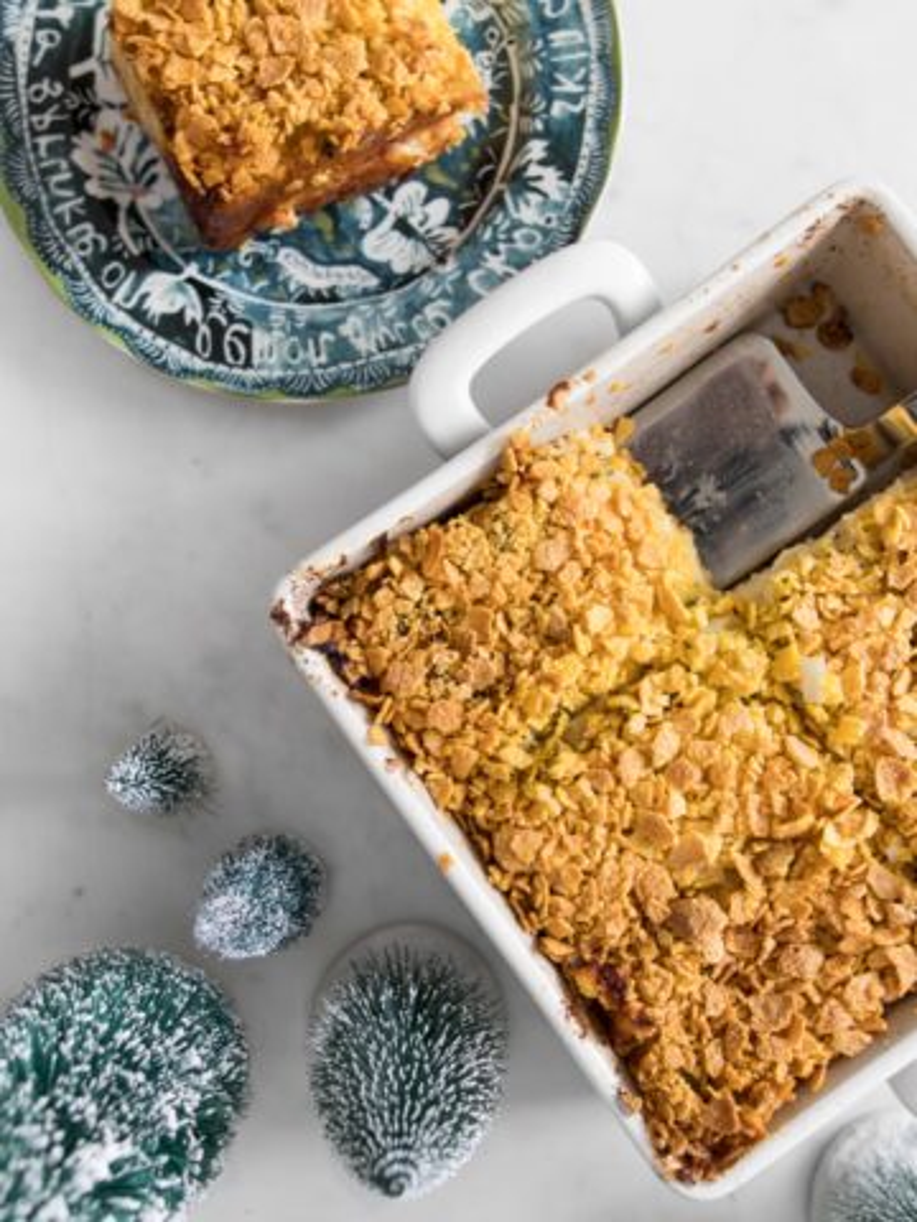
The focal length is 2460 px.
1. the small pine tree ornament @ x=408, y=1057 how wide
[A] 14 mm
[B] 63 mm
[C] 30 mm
[B]
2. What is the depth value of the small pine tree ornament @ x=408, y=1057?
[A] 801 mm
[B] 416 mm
[A]
